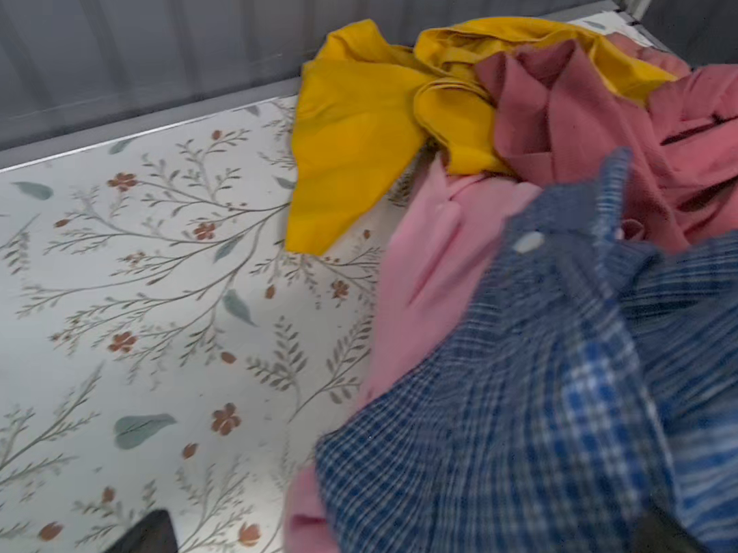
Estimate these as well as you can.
How far from the camera would you say the light pink garment at 428,287 is? Measure in cm.
24.9
What is the range offset of the yellow garment at 363,132 behind point 206,434? Measure in cm.
9.8
Compute the depth difference, point 70,41 minus point 370,474. Measure in cm.
18.7
Looking at this photo, would you say point 299,31 is nearer to the camera than point 407,471?
nope
Work out how far point 9,477 is from the camera's viewpoint. Measure in cm.
25.6
From point 370,474, how far is the light pink garment at 428,287? Measure in cm.
10.5
Could you estimate how far point 428,131 is from the camera? Measure in cm.
31.9
Please determine how far apart the yellow garment at 363,132 and point 206,434 are. Measure in cm.
23.4
